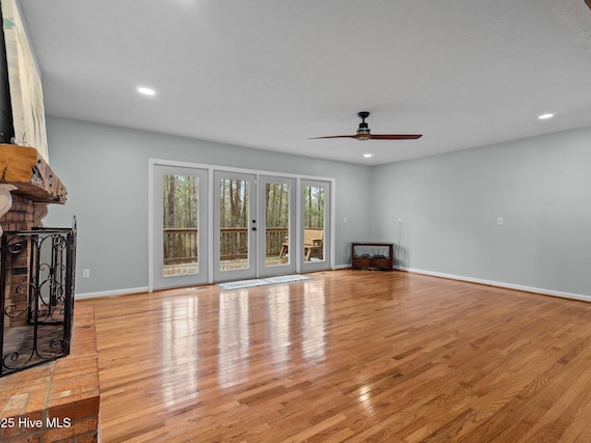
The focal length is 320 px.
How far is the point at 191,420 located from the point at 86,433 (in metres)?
0.55

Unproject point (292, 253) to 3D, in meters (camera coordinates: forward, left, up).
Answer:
(6.51, 0.05, -0.65)

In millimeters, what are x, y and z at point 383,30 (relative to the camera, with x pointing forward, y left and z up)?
(2227, -625, 1348)

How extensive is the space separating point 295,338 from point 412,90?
2759 millimetres

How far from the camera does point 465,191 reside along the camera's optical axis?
18.9ft

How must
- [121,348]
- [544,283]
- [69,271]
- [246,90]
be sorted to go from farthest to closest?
[544,283], [246,90], [121,348], [69,271]

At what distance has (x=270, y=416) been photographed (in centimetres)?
184

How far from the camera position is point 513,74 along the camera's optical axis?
9.28 ft

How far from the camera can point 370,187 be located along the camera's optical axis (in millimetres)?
7703

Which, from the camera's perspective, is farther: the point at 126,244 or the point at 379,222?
the point at 379,222

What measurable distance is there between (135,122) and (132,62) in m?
1.88

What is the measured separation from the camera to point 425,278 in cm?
603

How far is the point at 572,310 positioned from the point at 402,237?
11.0 ft

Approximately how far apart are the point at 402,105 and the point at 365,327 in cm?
254

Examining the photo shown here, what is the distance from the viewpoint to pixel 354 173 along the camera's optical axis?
7.41 meters

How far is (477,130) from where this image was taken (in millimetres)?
4571

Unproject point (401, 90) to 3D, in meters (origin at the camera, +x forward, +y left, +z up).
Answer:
(3.27, -1.10, 1.36)

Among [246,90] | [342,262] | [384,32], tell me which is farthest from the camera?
[342,262]

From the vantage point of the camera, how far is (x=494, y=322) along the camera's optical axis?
11.3 feet

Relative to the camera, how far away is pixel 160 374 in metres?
2.37

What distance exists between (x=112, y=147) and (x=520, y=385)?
17.4 feet

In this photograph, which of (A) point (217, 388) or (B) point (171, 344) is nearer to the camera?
(A) point (217, 388)

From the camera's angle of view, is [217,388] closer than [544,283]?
Yes
